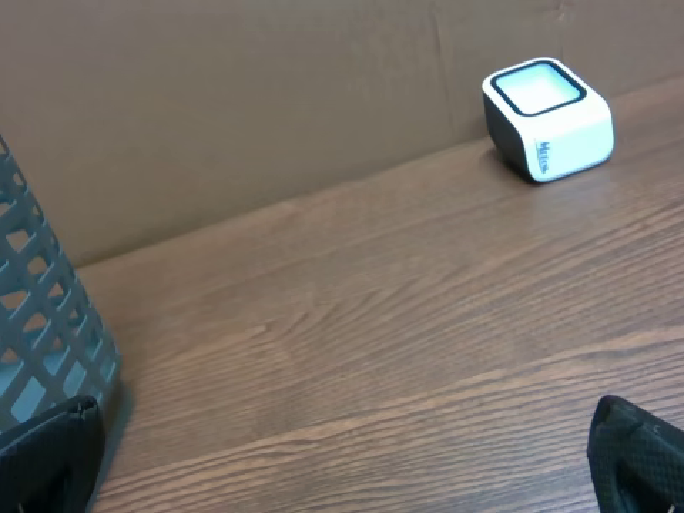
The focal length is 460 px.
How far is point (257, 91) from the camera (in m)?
0.569
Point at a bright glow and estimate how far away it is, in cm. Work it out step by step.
Pixel: (537, 87)
Edges: (508, 98), (565, 78)
Apparent span = √((565 − 508)² + (98 − 78)²) = 60 px
Actual span ≈ 6.1 cm
Depth = focal length × actual span ÷ apparent span = 460 × 6.1 ÷ 60 = 46.8 cm
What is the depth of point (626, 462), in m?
0.075
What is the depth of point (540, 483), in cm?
23.2
